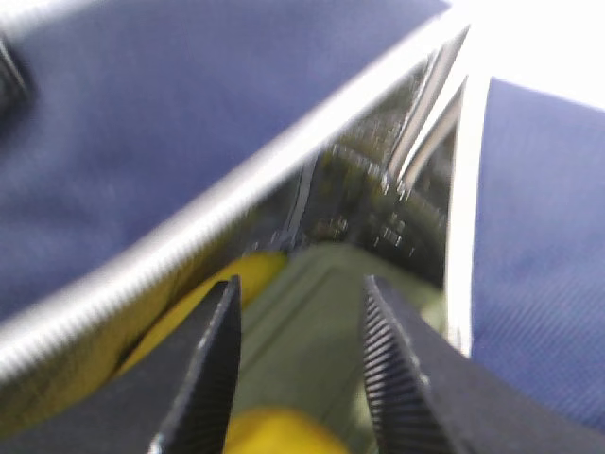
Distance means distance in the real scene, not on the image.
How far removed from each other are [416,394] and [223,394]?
0.045m

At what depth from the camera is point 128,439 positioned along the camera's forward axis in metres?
0.058

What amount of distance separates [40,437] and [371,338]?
0.225 feet

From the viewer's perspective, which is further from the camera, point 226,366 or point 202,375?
point 226,366

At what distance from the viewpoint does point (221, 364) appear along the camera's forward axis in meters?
0.096

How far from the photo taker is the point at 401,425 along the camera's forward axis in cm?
8.4

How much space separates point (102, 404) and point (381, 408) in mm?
59

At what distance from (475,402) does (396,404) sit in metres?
0.024

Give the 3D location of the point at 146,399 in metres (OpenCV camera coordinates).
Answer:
(-0.023, 0.028, 0.068)

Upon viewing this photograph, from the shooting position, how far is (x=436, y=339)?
3.43 inches

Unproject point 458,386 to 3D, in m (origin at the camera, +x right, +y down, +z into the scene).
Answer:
(0.024, 0.027, 0.072)

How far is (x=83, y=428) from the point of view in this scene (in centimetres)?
6.0

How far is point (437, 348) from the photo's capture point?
84 mm

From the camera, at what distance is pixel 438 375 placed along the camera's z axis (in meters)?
0.075

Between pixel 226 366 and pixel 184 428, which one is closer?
pixel 184 428

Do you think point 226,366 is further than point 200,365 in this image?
Yes

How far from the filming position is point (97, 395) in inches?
2.72
